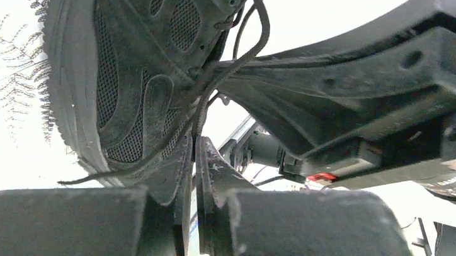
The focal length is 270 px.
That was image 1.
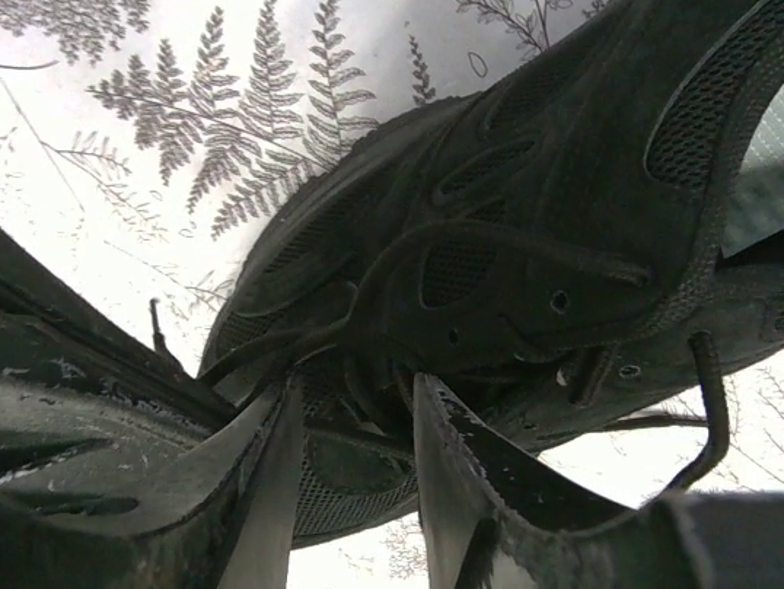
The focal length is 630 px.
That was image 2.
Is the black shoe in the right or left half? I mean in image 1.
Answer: left
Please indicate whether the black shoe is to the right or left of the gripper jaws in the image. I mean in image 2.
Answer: right
